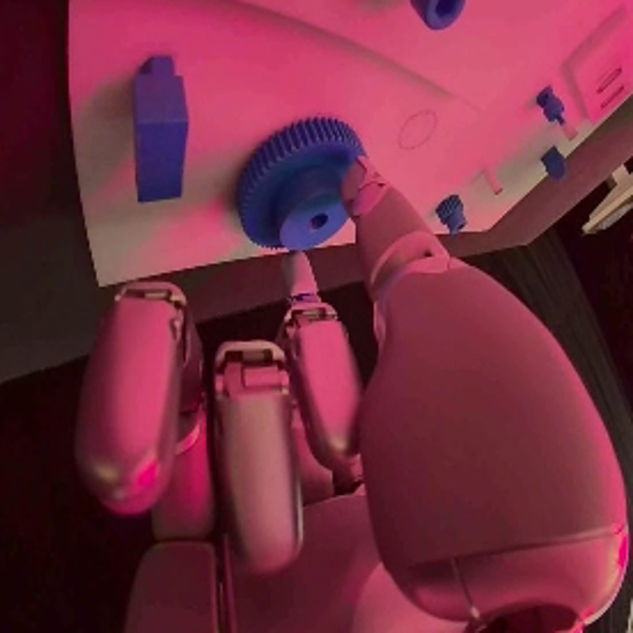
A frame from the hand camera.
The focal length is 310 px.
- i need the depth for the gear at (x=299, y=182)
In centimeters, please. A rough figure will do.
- approximately 12 cm
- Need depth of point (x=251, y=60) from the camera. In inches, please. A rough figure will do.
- approximately 3 in
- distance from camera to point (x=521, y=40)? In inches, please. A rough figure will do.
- approximately 4 in
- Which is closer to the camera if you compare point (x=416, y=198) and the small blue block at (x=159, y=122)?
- the small blue block at (x=159, y=122)
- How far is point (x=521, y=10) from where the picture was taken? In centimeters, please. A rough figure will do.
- approximately 8 cm
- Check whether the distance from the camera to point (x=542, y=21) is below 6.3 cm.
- no
